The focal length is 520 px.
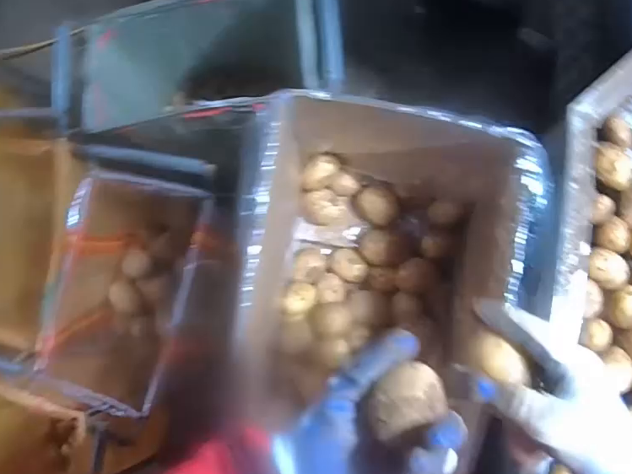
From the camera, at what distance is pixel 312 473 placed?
32.4cm

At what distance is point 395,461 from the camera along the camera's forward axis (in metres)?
0.290

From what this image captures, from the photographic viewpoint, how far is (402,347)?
31.9 centimetres

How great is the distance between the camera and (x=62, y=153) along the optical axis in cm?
58.8

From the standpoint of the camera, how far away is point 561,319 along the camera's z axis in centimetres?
44.1

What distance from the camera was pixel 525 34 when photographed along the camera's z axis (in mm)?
1115
